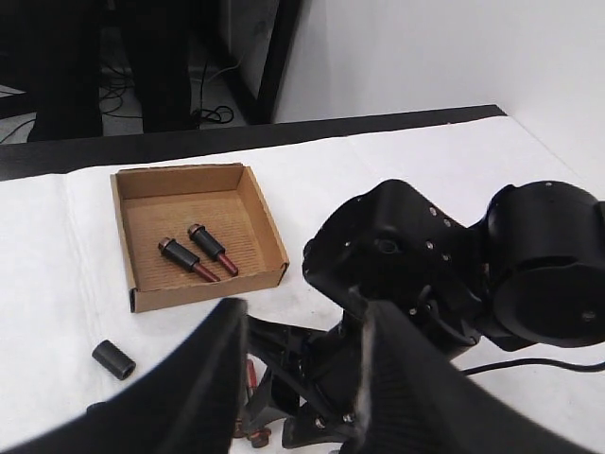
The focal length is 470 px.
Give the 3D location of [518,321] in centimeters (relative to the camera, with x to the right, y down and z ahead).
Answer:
(10.5, 5.6, 23.0)

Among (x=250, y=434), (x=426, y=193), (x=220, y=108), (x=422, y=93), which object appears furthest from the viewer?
(x=220, y=108)

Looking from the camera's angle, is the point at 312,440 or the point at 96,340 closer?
the point at 312,440

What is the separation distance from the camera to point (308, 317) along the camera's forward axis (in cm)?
47.9

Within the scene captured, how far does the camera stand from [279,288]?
496 millimetres

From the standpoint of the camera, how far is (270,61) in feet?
5.285

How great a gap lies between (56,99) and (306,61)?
2.362ft

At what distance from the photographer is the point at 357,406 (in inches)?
11.31

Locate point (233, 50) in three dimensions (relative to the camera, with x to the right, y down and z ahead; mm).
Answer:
(-297, -660, 1978)

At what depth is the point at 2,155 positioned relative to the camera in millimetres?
530

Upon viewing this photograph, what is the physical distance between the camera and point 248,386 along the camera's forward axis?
1.344ft

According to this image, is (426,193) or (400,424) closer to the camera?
(400,424)

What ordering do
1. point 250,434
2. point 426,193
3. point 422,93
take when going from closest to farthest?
point 250,434 → point 426,193 → point 422,93

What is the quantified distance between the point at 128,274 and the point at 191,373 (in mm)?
366

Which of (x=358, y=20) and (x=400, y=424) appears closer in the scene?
(x=400, y=424)

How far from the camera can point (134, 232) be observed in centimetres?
49.6

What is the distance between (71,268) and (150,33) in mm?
842

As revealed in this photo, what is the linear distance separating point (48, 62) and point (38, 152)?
0.639 m

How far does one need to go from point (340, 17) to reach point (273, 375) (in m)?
1.153

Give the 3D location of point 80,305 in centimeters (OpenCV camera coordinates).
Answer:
(-20.3, 8.9, 43.0)

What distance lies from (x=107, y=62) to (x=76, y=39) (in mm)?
886

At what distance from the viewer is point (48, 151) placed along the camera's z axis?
551 millimetres

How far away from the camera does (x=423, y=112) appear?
82.8 centimetres
